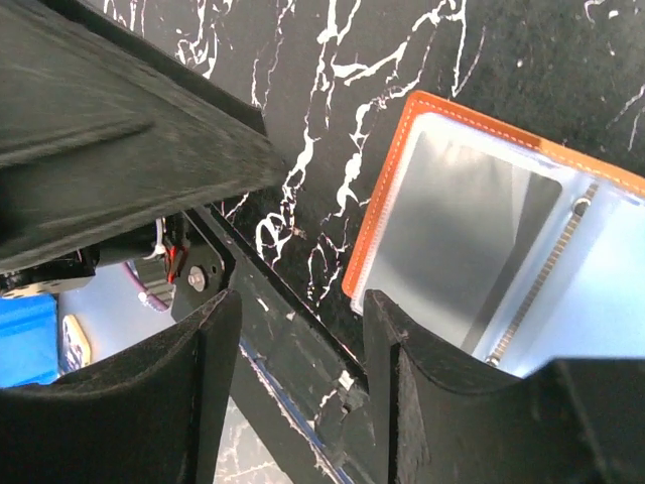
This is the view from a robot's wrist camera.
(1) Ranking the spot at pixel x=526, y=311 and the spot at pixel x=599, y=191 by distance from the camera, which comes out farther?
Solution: It's the spot at pixel x=526, y=311.
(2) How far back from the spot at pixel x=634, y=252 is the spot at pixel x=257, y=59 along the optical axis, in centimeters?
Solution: About 12.0 centimetres further away.
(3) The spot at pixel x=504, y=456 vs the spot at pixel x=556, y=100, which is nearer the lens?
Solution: The spot at pixel x=504, y=456 is nearer.
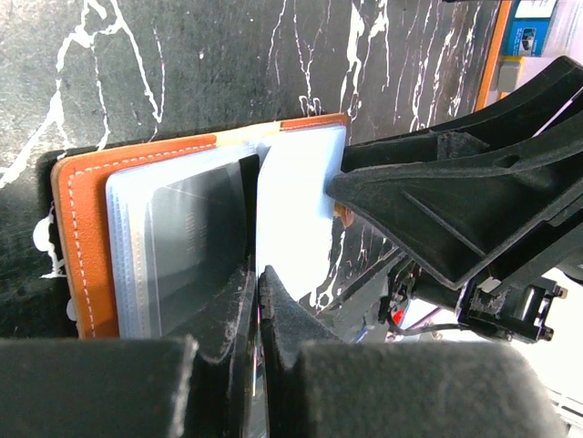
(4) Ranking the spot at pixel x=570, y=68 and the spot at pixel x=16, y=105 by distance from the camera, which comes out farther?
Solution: It's the spot at pixel x=570, y=68.
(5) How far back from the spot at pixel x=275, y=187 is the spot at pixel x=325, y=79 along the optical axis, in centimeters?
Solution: About 2.9 centimetres further away.
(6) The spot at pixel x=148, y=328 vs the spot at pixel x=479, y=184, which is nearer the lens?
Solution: The spot at pixel x=148, y=328 is nearer.
